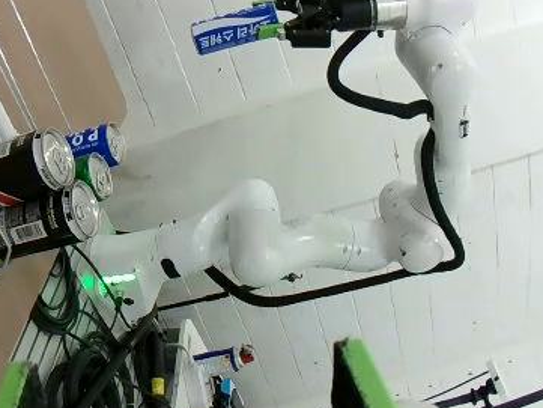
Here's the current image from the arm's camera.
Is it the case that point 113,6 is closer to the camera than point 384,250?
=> No
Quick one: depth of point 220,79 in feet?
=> 6.6 feet
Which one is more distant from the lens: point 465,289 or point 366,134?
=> Point 465,289
